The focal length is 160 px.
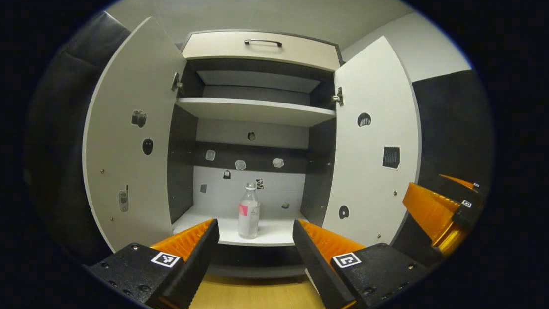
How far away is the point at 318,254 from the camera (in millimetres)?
84

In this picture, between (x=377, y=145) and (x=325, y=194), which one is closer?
(x=377, y=145)

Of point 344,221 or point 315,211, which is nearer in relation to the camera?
point 344,221

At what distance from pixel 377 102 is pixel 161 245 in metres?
0.38

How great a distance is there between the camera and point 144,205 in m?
0.23

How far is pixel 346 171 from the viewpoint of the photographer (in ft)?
1.13

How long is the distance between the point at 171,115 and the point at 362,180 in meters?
0.49

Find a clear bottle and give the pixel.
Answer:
(249, 213)

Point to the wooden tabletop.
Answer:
[249, 297]

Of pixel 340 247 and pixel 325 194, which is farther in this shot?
pixel 325 194

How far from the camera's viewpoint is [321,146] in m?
0.52

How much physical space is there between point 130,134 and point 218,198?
50.5cm

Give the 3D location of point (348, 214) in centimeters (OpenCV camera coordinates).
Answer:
(16.7, 15.0, 30.2)

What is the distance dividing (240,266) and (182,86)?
693 millimetres

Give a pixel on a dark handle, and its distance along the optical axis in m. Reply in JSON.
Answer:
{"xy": [264, 41], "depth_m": 0.351}

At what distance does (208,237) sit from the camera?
108 millimetres

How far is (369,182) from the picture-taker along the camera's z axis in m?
0.26

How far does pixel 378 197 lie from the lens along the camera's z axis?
0.750ft

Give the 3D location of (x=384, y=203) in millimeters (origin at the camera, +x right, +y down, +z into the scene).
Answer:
(189, 94, 210)

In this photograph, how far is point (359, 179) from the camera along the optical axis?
0.29 metres
